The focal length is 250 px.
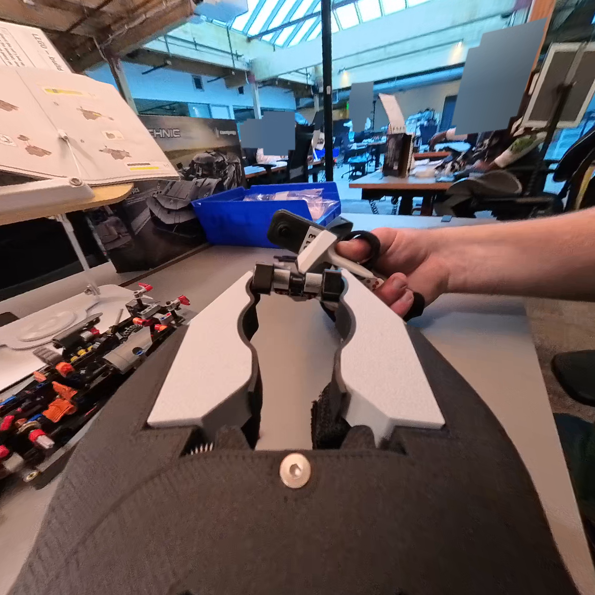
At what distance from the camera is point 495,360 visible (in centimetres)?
23.6

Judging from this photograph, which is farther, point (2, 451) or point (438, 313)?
point (438, 313)

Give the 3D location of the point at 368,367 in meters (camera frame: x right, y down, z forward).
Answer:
(0.021, 0.021, 0.075)

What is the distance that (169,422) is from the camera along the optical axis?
0.202ft

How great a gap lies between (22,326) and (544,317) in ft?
6.534

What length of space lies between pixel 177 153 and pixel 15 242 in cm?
74.8

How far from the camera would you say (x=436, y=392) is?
0.224 feet

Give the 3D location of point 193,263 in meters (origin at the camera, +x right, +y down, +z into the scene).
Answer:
(-0.214, -0.069, 0.515)

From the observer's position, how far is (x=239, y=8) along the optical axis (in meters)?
3.476

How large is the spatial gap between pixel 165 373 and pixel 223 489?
0.129 ft

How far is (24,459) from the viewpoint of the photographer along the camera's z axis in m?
0.175

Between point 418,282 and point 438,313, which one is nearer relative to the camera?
point 418,282

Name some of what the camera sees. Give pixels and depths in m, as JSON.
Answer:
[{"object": "open instruction booklet", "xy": [80, 129], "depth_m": 0.333}, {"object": "grey counter", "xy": [482, 370], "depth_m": 0.228}, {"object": "blue bin", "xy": [244, 222], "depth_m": 0.535}]

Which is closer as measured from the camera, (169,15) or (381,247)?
(381,247)

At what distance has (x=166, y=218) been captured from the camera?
0.520 meters

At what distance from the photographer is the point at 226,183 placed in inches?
26.04

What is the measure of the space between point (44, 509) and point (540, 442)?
1.108ft

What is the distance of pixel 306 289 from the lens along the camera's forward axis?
123 mm
